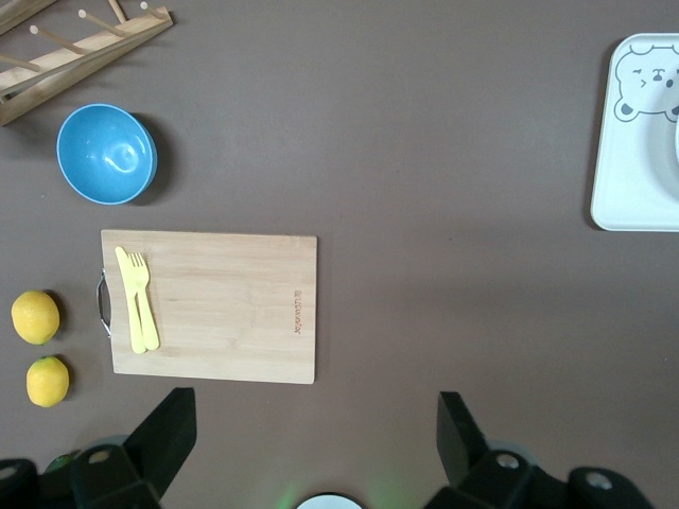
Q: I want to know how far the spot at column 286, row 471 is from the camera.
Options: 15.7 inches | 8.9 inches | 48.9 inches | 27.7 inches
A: 27.7 inches
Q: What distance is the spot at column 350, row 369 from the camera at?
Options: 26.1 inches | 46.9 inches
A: 26.1 inches
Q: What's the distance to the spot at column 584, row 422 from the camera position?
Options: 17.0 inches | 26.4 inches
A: 26.4 inches
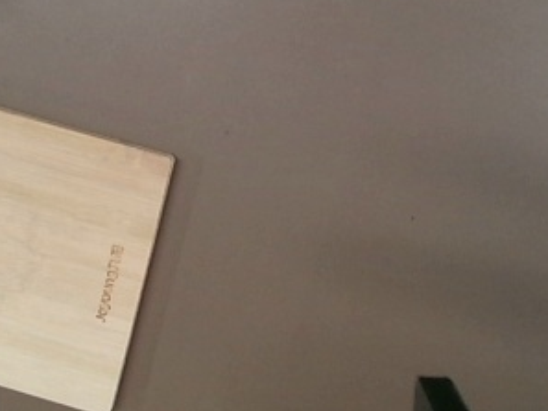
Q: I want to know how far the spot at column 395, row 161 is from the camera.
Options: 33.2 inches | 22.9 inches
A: 22.9 inches
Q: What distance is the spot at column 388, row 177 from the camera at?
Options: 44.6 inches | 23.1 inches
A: 23.1 inches
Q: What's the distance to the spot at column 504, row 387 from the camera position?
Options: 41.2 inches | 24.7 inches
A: 24.7 inches
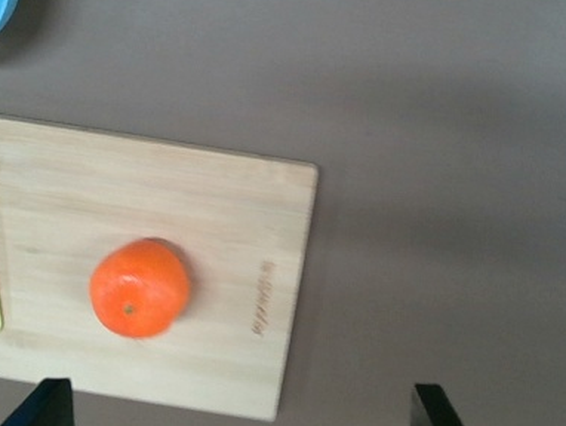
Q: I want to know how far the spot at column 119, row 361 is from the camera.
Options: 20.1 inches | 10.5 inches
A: 20.1 inches
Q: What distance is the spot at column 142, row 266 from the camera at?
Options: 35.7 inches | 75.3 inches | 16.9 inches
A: 16.9 inches
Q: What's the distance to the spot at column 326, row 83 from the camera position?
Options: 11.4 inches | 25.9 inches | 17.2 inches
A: 17.2 inches
